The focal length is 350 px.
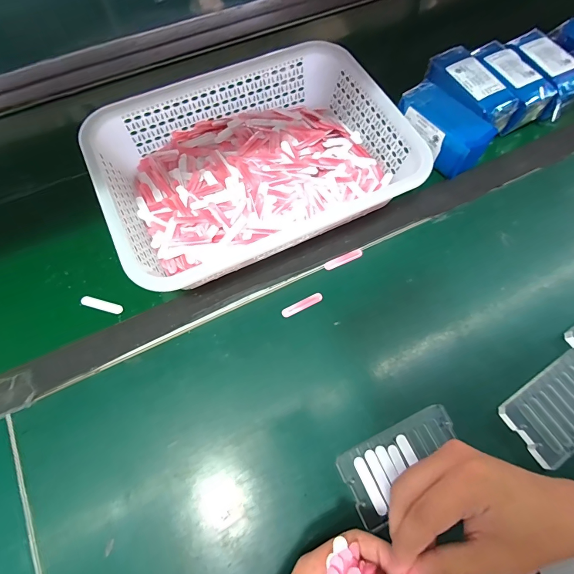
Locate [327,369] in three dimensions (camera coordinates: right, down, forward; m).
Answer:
(0.044, 0.090, 0.383)

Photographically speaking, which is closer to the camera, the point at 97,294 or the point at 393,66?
the point at 97,294

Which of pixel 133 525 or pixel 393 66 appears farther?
pixel 393 66

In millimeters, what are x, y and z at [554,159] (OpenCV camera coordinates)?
(382, -182, 500)

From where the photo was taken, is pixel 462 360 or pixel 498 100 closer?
pixel 462 360

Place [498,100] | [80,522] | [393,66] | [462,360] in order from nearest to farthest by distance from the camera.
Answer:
1. [80,522]
2. [462,360]
3. [498,100]
4. [393,66]

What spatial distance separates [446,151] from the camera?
0.463m

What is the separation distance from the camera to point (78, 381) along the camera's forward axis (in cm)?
37.3

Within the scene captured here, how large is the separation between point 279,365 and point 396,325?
0.143 m

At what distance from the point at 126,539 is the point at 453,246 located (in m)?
0.469

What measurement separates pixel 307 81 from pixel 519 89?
29.2cm

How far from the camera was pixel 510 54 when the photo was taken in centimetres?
50.6

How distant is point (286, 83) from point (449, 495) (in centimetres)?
51.6

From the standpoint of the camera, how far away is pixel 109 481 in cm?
33.5

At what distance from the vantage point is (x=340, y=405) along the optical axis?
14.44 inches

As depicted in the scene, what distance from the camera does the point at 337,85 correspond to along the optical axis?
0.492 metres

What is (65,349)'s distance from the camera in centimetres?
39.1

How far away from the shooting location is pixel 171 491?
336mm

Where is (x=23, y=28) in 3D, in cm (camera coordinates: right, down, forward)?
(-113.2, -110.9, 150.1)

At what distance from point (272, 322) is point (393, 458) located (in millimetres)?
183

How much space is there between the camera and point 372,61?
125.8cm

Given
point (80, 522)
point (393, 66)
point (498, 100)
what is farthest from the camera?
point (393, 66)

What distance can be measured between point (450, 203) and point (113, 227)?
413mm
